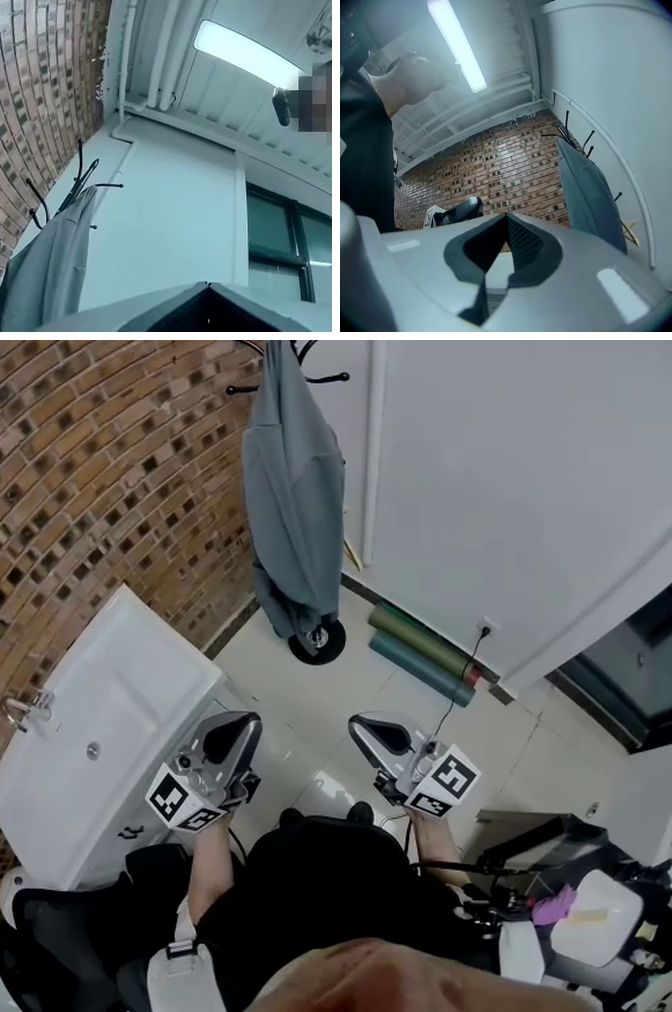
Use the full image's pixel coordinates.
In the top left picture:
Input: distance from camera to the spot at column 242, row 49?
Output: Close to 0.95 m.
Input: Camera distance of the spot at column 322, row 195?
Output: Close to 1.73 m.
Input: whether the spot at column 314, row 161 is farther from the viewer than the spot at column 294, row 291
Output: Yes.
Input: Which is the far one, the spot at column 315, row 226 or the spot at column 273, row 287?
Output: the spot at column 315, row 226
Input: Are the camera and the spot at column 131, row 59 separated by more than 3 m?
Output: No.
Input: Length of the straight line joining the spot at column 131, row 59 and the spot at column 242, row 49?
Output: ~1.05 m
